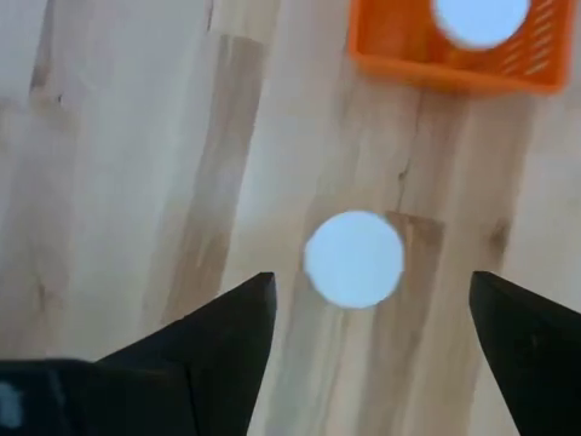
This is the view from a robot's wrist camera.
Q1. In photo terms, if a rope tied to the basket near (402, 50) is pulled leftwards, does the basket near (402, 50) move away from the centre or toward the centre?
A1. toward the centre

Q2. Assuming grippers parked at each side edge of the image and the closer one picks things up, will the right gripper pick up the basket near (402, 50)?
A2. yes

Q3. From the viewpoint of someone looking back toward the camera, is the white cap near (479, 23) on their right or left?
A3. left

